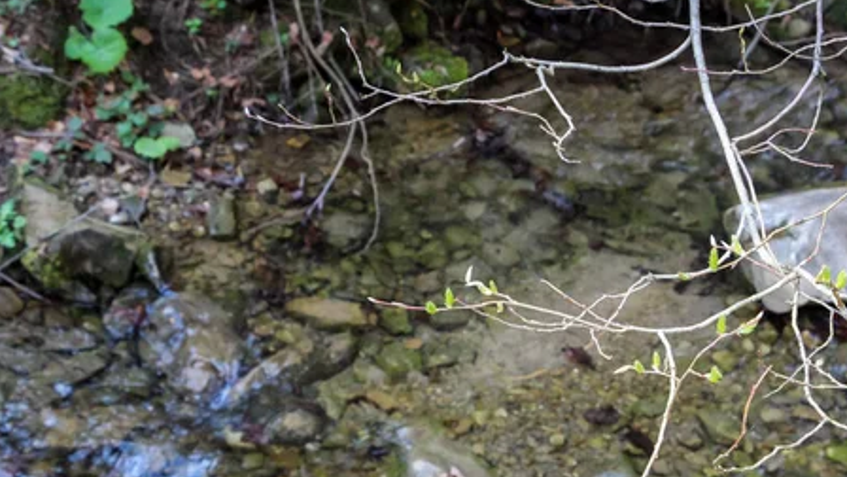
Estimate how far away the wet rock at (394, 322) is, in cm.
391.6
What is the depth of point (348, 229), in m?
4.301
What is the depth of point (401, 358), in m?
3.748
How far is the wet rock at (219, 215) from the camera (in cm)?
421.5
